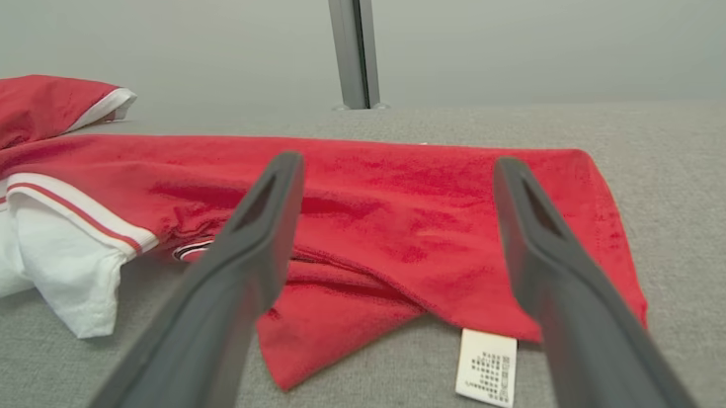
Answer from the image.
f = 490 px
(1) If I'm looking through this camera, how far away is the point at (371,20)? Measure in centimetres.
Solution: 72.6
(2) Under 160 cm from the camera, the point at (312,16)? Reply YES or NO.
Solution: YES
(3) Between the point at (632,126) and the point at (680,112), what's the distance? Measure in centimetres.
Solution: 6.6
